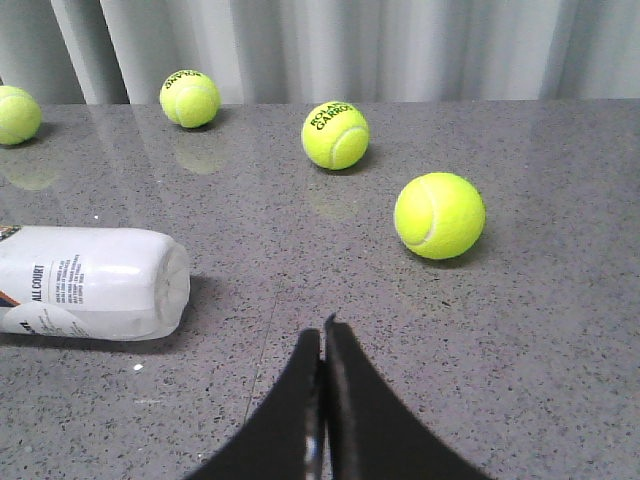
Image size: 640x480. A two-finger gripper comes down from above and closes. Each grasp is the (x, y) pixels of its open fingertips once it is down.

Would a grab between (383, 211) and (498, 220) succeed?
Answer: Yes

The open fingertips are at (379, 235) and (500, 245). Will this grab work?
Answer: No

